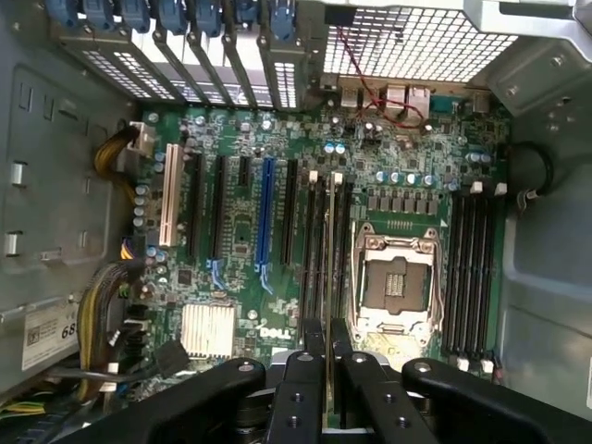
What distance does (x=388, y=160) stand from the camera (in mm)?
314

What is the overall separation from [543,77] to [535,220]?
0.11 meters

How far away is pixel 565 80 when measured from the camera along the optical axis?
203 mm

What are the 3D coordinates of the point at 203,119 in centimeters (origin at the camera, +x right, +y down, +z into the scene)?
(-8.0, -9.3, 31.7)

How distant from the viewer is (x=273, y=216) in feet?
1.03

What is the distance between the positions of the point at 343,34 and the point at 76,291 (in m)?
0.25

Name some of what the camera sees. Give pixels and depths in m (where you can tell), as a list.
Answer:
- CPU socket (397, 282): 0.311 m
- ram (330, 260)

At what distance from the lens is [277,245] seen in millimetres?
315

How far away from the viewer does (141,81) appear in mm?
270

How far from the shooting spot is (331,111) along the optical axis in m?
0.32

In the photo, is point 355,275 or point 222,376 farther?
point 355,275

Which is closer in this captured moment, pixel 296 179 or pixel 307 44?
pixel 307 44

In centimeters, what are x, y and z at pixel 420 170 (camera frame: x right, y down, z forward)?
(10.8, -4.8, 31.4)

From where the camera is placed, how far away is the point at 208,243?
0.32 m

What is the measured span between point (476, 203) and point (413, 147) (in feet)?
0.24

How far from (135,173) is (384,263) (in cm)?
22.9

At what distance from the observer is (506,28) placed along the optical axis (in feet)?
0.59

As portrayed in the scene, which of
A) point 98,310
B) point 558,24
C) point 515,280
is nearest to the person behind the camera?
point 558,24
